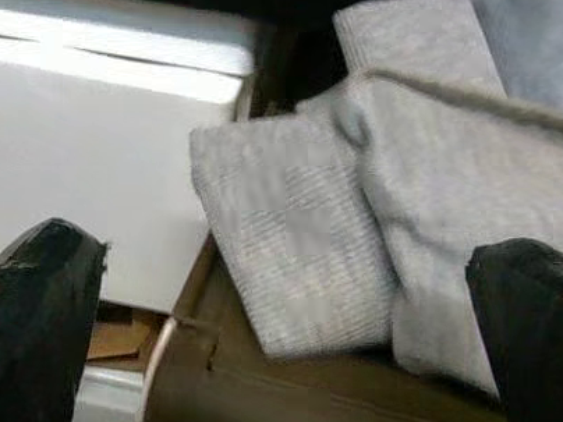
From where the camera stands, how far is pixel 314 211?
0.484 ft

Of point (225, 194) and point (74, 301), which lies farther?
point (225, 194)

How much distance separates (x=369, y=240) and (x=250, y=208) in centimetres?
3.2

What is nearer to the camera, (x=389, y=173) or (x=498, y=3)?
(x=389, y=173)

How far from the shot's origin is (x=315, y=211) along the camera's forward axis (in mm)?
147

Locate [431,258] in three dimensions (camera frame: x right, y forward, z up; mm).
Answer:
(35, 138, -11)

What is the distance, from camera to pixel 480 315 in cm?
10.4

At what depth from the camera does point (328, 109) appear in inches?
6.04

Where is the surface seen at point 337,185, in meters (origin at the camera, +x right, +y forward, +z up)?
(0.014, 0.147, 0.006)

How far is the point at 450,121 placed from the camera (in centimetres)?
15.8

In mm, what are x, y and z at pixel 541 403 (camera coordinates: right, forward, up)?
(37, 84, -28)

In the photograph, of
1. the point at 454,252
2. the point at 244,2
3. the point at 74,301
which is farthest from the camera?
the point at 244,2

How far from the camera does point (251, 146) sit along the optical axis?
0.155 meters

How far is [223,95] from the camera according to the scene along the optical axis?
0.240m

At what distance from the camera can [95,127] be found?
24.8 centimetres

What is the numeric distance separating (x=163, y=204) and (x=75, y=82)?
0.222 ft

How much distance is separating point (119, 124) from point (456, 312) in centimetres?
17.1

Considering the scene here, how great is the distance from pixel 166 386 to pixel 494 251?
0.083m

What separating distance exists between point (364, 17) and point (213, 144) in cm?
7.9

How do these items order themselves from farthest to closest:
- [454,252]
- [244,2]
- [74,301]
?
1. [244,2]
2. [454,252]
3. [74,301]

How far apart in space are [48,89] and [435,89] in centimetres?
16.7

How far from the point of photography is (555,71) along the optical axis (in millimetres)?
221

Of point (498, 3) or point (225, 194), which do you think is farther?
point (498, 3)
